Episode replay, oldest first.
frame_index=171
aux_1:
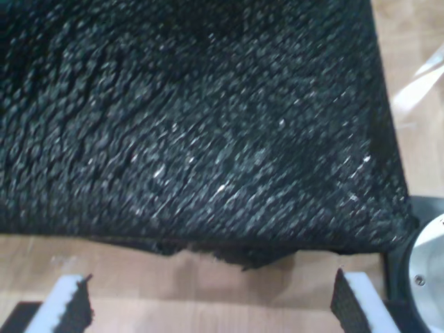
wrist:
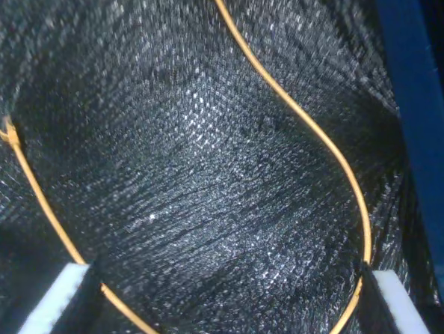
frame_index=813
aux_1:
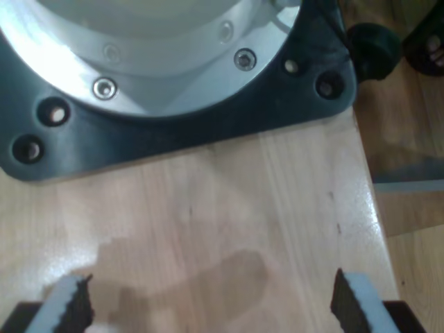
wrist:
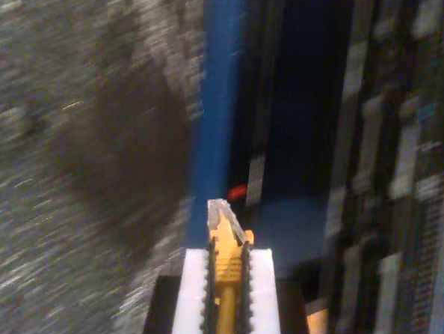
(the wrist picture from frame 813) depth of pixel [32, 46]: 27.5 centimeters
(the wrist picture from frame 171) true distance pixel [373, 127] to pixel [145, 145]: 24.4 centimeters
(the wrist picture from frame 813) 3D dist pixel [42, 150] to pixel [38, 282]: 8.5 centimeters
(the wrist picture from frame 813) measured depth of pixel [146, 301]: 36.7 centimeters
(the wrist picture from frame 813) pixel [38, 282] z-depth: 30.0 centimeters
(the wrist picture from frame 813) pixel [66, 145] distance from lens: 30.2 centimeters
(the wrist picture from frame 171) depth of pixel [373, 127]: 48.7 centimeters
